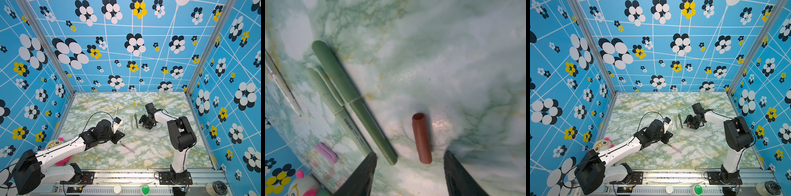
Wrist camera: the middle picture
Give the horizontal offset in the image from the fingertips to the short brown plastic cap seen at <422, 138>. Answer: Right 0.011 m.
